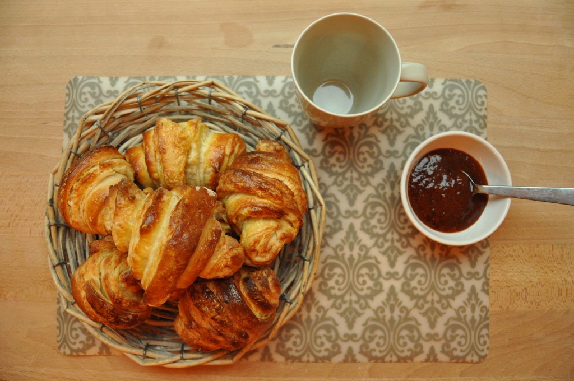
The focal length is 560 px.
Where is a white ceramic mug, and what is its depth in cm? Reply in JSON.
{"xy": [350, 69], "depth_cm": 55.1}
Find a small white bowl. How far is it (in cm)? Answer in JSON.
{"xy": [493, 177], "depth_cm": 54.5}
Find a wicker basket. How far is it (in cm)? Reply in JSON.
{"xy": [128, 135], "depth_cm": 54.6}
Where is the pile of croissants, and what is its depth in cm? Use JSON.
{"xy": [185, 231], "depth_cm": 43.7}
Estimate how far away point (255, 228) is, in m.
0.47
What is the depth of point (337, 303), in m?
0.56
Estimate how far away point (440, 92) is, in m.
0.59
